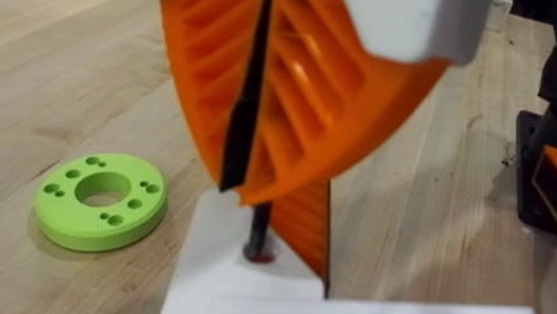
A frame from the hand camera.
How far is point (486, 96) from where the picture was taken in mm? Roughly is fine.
Looks like 584mm.
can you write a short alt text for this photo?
orange ribbed gripper fingers hang over a white object on a wooden table, with a green ring nearby.
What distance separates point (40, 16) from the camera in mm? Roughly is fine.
The camera is 599mm from point (40, 16).
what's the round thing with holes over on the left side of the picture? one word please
ring
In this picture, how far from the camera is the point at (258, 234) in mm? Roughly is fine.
Looks like 103mm.
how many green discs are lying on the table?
there is one green disc on the table.
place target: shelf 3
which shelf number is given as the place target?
shelf 3
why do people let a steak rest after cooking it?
so it keeps its juices
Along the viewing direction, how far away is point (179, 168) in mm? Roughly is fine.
Estimated at 413mm.
